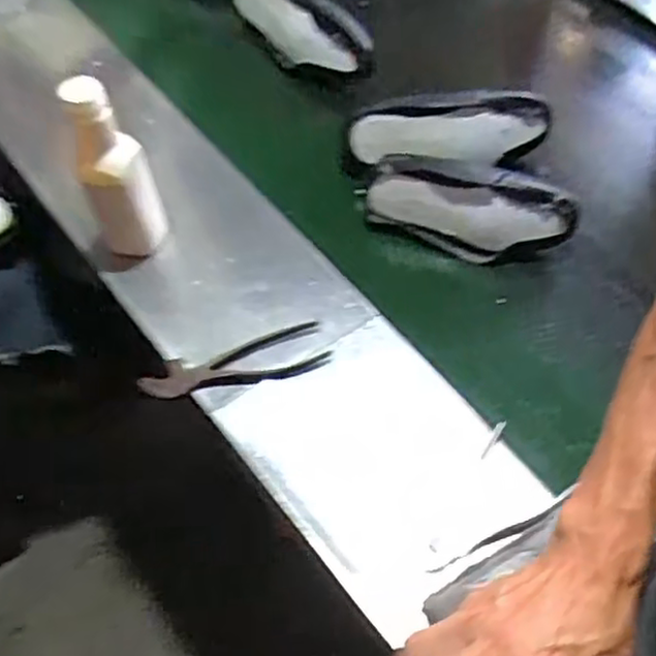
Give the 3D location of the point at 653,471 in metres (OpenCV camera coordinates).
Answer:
(0.195, 0.085, 0.416)

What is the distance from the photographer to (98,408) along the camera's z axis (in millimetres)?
1252

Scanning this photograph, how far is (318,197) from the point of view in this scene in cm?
134.7

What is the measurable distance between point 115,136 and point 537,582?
0.641m

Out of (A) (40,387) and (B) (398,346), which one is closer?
(B) (398,346)

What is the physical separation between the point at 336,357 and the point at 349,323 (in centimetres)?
4.8

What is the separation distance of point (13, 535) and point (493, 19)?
1.370m

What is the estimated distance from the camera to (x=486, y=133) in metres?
1.025

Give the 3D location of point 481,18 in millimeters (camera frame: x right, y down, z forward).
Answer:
(324, -635, 1589)

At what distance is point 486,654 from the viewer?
38.6cm

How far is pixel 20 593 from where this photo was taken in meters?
1.374

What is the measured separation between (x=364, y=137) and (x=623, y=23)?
26.14 inches

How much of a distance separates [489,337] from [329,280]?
0.208 metres

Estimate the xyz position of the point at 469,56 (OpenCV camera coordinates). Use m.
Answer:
(0.317, -0.593, 1.684)

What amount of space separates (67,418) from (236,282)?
48.5cm

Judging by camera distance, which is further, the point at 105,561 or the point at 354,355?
the point at 105,561

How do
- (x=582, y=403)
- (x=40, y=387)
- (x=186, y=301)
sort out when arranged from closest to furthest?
(x=582, y=403) → (x=186, y=301) → (x=40, y=387)

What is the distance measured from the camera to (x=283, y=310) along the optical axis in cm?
87.7

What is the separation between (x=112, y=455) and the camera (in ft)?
4.315

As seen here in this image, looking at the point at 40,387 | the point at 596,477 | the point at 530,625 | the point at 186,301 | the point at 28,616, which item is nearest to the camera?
the point at 530,625

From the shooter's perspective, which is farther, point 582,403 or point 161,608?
point 161,608

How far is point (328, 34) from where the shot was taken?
113.9 centimetres

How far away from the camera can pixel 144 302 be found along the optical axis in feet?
2.880
